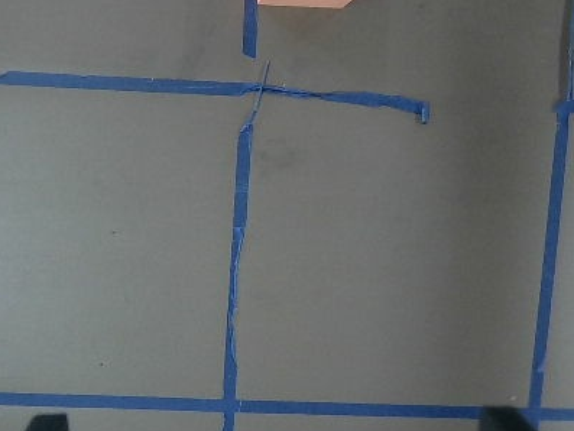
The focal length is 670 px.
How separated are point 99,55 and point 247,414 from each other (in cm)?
29.2

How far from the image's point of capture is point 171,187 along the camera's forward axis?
0.49 m

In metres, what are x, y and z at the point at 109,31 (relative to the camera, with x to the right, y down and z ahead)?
(-0.127, -0.132, 0.467)

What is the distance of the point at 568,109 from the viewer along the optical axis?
1.713 feet

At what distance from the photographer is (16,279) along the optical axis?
0.48 m

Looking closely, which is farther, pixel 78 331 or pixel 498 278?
pixel 498 278

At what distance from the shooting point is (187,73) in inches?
18.86

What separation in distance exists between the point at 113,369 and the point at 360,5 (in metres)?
0.33

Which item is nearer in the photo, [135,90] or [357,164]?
[135,90]

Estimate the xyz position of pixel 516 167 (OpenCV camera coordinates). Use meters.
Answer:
(0.172, -0.037, 0.523)

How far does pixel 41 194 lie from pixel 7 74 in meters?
0.09

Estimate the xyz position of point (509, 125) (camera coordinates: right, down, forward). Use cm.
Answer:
(16.5, -6.8, 51.8)

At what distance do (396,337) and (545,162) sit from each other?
6.82 inches

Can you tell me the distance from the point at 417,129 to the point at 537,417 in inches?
9.70

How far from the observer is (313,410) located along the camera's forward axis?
1.732 feet

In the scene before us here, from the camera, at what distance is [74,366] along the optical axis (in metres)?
0.50

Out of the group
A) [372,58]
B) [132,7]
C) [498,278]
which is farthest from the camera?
[498,278]

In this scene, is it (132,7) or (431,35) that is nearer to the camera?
(132,7)

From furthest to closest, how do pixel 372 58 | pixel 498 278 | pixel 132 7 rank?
pixel 498 278 → pixel 372 58 → pixel 132 7

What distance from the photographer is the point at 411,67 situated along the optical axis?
1.645 ft

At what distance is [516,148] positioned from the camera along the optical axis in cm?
52.1

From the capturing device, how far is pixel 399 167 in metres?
0.51

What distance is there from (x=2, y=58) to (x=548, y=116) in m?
0.40
